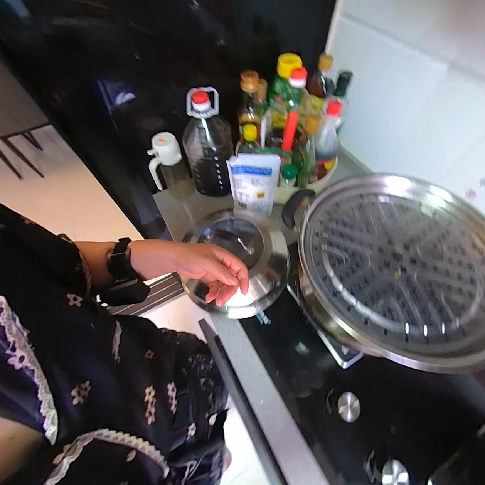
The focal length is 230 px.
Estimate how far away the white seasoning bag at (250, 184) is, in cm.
55.9
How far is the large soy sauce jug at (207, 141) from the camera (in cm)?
61.0
